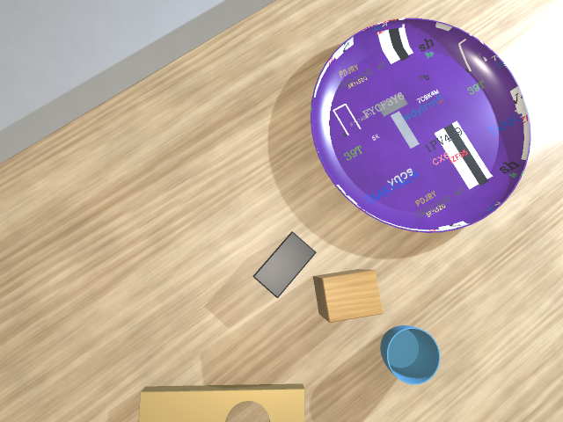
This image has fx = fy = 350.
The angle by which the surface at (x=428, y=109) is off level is 0 deg.
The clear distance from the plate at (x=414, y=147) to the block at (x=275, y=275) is 67 millimetres.
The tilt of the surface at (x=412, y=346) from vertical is 90 deg.
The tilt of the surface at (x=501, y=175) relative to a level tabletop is 31 deg.
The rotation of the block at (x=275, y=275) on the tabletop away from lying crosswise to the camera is 49 deg.
